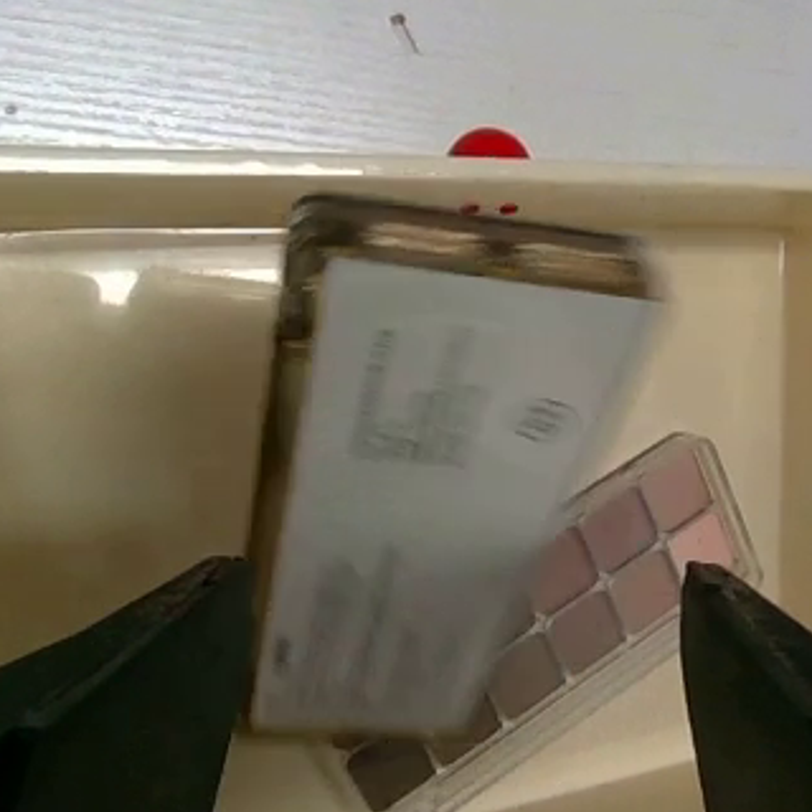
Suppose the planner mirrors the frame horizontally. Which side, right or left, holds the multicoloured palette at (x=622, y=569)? left
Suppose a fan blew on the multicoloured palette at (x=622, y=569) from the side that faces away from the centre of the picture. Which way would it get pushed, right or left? left
